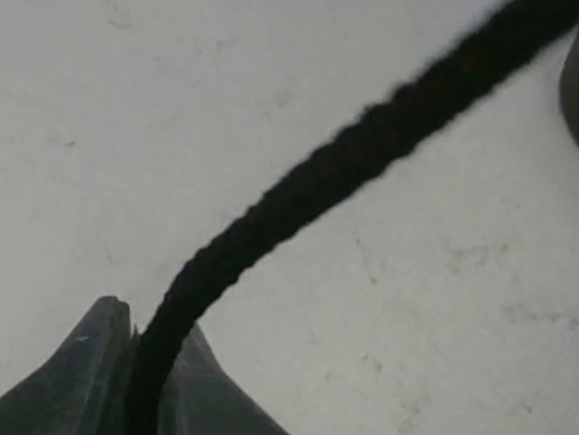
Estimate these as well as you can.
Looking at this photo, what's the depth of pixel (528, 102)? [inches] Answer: I'd say 15.1 in.
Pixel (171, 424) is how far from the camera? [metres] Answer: The camera is 0.087 m from pixel (171, 424).
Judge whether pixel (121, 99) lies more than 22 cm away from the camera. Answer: yes
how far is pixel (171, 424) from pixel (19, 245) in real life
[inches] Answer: Straight line: 8.9 in.
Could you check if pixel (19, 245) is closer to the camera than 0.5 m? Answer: yes
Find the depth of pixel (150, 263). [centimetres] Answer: Its depth is about 30.0 cm.
